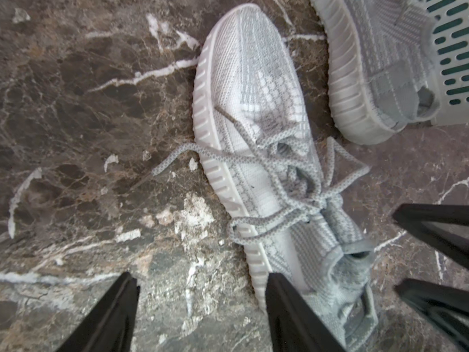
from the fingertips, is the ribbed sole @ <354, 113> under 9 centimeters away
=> Nope.
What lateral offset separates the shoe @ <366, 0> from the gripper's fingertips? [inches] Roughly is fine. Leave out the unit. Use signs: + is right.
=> 5
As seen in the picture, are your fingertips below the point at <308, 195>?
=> Yep.
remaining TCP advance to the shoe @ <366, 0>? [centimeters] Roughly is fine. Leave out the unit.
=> 17
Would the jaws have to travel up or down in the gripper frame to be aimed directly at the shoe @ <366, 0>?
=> up
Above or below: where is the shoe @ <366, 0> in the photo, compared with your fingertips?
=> Above.
